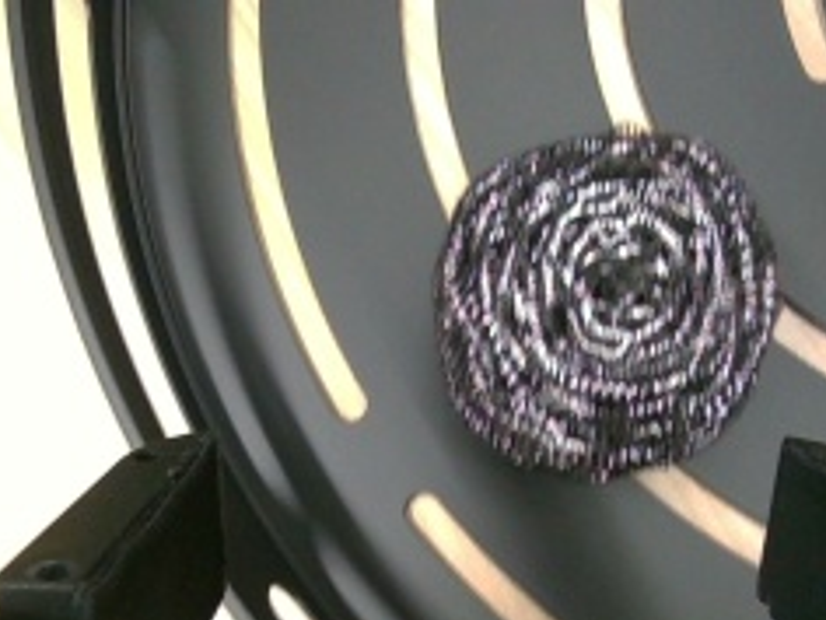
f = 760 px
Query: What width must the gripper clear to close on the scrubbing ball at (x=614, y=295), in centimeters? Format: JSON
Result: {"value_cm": 5.6}
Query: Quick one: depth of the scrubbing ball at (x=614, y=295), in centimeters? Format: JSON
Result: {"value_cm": 12.1}
